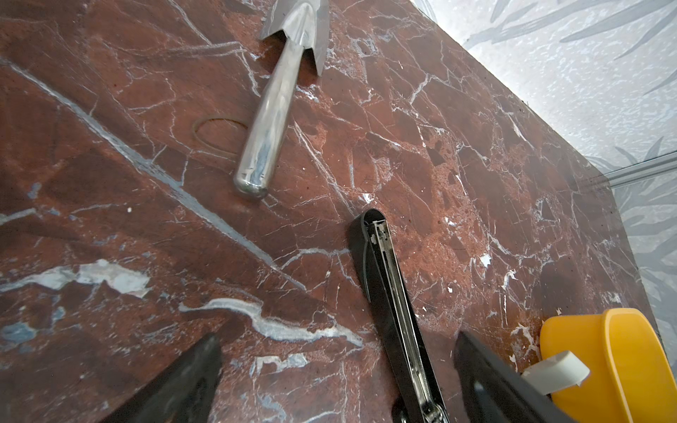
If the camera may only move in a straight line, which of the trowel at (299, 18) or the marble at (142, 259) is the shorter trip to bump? the marble
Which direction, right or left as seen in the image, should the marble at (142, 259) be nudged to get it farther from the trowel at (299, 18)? left
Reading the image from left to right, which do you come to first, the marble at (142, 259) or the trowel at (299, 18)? the marble
